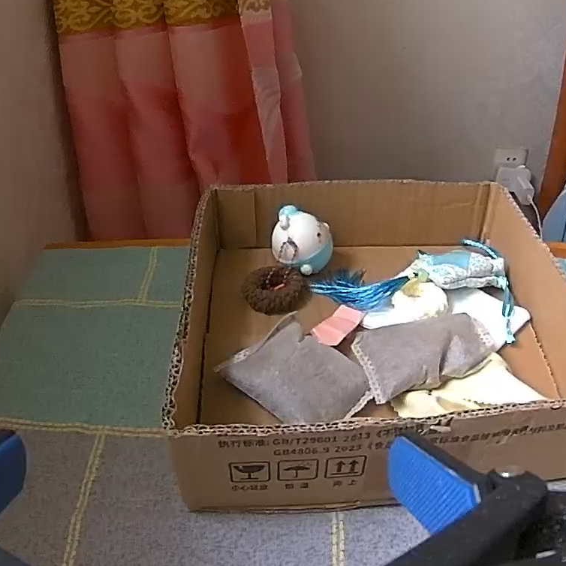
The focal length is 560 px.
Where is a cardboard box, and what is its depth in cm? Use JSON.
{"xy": [236, 458], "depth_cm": 26.5}
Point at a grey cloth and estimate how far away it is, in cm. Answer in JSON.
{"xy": [420, 353], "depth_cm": 32.7}
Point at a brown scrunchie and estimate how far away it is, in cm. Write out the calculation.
Pixel: (274, 289)
Edges: (242, 290), (305, 290)
Size in pixels = 305 - 242 = 63 px
Actual size ≈ 4.7 cm
Depth = focal length · actual size / size in pixels = 560 · 4.7 / 63 = 41.8 cm
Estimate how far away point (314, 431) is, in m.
0.249
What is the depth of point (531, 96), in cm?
102.3
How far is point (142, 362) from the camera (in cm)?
39.9
